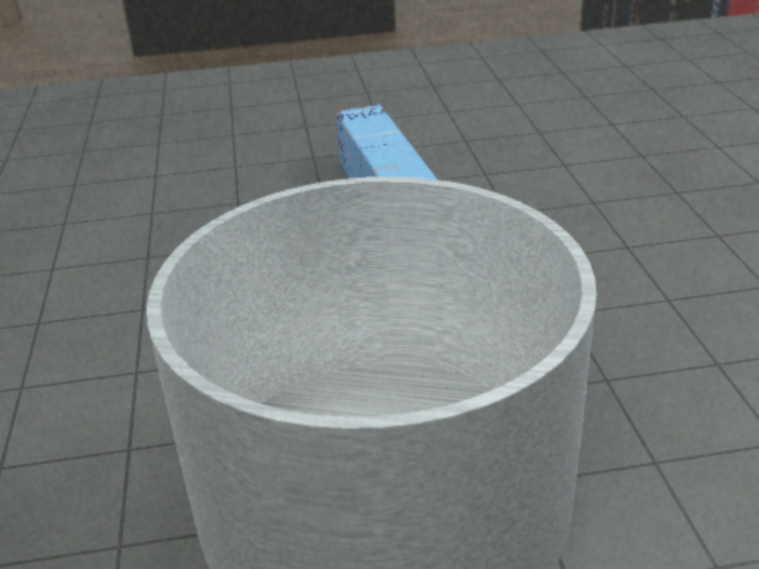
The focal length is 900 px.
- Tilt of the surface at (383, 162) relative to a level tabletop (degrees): 0
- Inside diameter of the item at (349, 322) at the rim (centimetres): 11.7
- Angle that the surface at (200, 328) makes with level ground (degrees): 90
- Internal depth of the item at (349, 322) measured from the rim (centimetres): 7.8
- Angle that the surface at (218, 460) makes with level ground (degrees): 90
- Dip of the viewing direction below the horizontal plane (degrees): 33
